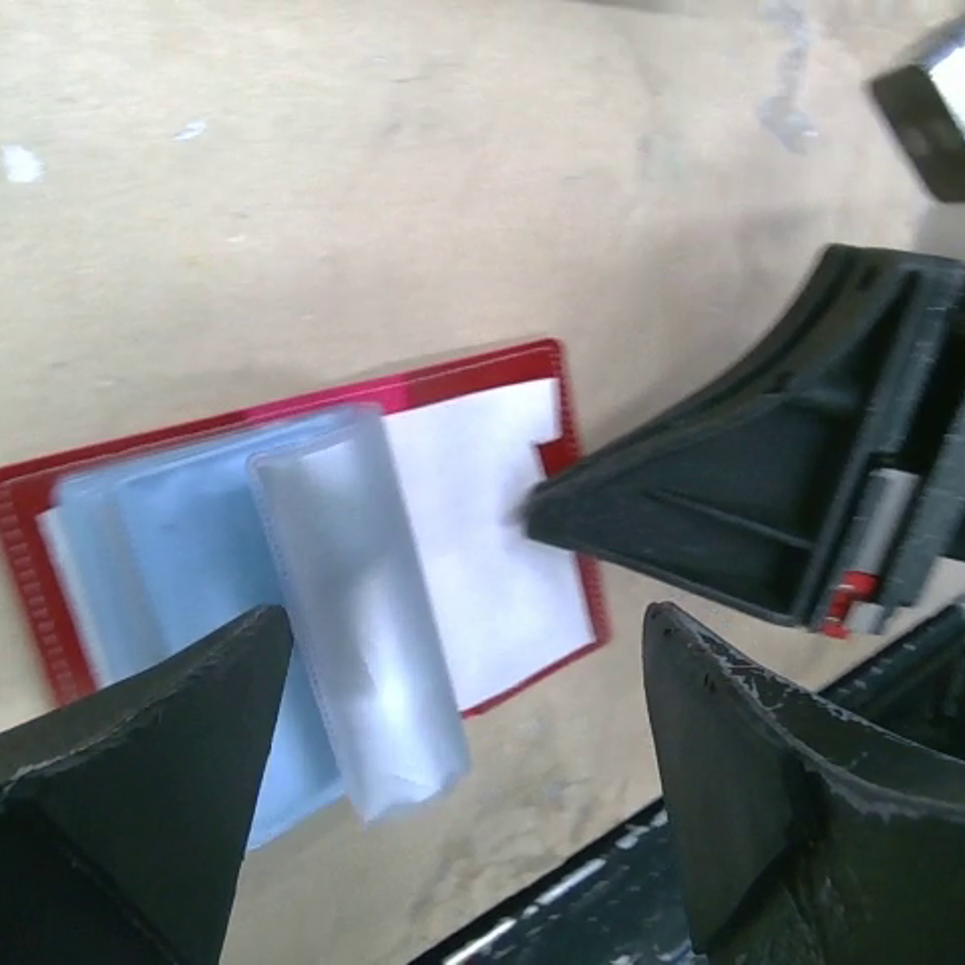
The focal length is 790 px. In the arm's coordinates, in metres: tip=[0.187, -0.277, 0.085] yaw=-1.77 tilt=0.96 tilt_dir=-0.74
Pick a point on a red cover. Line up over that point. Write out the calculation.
Red cover: at (21, 491)
Spot straight below the gripper: (311, 571)
Offset right in the image ≈ -0.065 m
Offset up in the image ≈ 0.024 m
Image right, in the arm's axes = (cos(yaw), sin(yaw)) = (cos(-1.77), sin(-1.77)) = (-0.198, -0.980)
Image up, in the arm's axes = (-sin(yaw), cos(yaw)) = (0.980, -0.198)
Move = offset right × image right + offset up × image up = -0.065 × (-0.198, -0.980) + 0.024 × (0.980, -0.198) = (0.036, 0.059) m
Target = tip + move = (0.187, -0.277) + (0.036, 0.059) = (0.223, -0.218) m
Length of the move = √(0.036² + 0.059²) = 0.069 m
Already lined up (within 0.02 m)? 0.069 ≥ 0.02, so no
